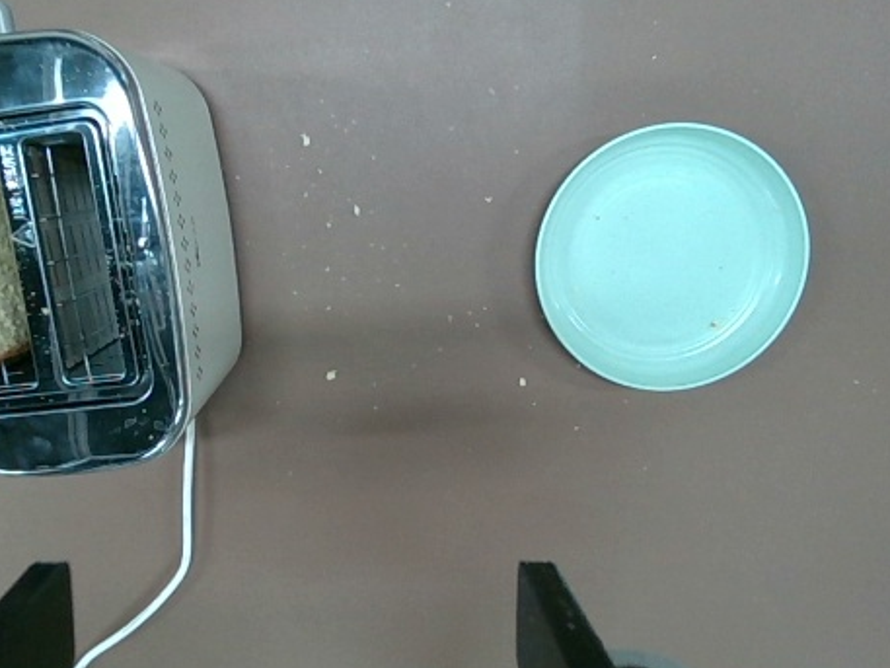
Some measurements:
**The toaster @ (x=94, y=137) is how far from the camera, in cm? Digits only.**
40.1

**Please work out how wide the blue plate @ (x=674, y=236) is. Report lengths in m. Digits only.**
0.197

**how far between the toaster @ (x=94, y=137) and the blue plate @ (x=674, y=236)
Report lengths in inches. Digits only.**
16.4

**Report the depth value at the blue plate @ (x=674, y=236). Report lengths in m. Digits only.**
0.565

